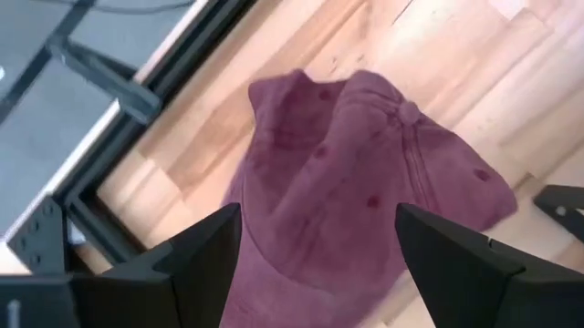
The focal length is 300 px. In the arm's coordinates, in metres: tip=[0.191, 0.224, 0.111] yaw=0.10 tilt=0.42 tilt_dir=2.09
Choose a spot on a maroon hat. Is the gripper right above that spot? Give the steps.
Maroon hat: pixel (366, 182)
Going straight down, the gripper lands at: (332, 202)
Error right in the image ≈ 0.020 m
Error up in the image ≈ 0.011 m
Image right, in the arm's axes = (cos(yaw), sin(yaw)) = (cos(0.10), sin(0.10)) = (0.995, 0.100)
Image up, in the arm's axes = (-sin(yaw), cos(yaw)) = (-0.100, 0.995)
Move = error right × image right + error up × image up = 0.020 × (0.995, 0.100) + 0.011 × (-0.100, 0.995) = (0.019, 0.013) m
Goal = tip + move = (0.191, 0.224) + (0.019, 0.013) = (0.210, 0.237) m
Length of the move = √(0.019² + 0.013²) = 0.023 m
Lined up (within 0.02 m)? 0.023 ≥ 0.02, so no
